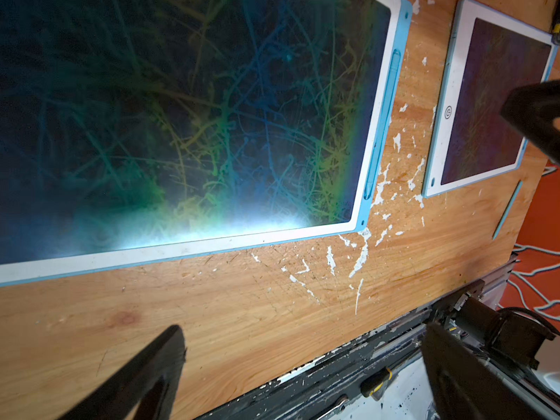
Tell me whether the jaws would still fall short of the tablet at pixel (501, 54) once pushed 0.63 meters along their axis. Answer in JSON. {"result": false}
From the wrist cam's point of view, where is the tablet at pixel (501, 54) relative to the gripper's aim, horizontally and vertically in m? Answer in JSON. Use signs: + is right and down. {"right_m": 0.246, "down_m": -0.112}
